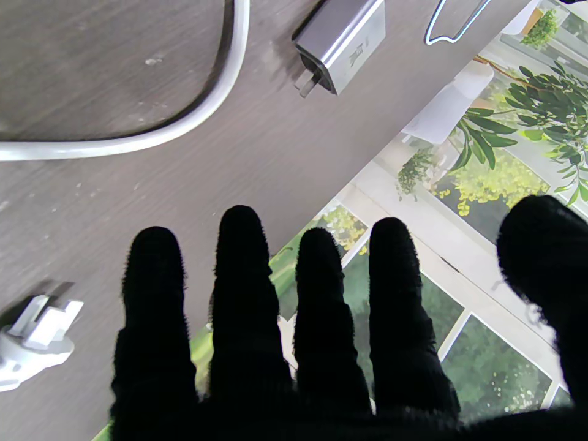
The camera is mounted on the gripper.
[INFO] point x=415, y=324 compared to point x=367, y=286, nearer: Point x=415, y=324
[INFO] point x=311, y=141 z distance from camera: 33.1 centimeters
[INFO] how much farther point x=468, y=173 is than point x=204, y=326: 15.6 centimeters
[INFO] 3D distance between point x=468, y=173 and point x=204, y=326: 55.8 centimeters
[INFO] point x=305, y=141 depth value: 32.0 centimeters
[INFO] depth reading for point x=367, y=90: 35.4 centimeters
